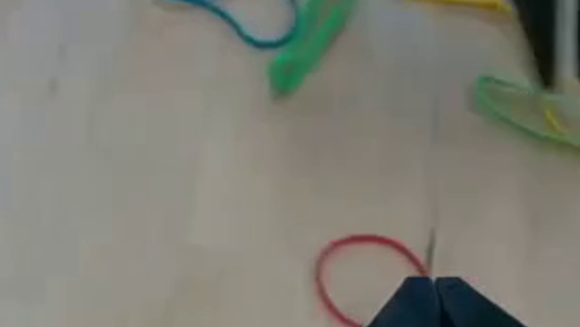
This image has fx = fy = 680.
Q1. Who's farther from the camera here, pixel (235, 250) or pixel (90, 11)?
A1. pixel (90, 11)

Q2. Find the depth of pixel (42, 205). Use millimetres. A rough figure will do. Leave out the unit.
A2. 266

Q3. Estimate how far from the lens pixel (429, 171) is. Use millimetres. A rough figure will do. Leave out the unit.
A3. 286

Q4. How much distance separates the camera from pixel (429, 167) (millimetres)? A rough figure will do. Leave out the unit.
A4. 287

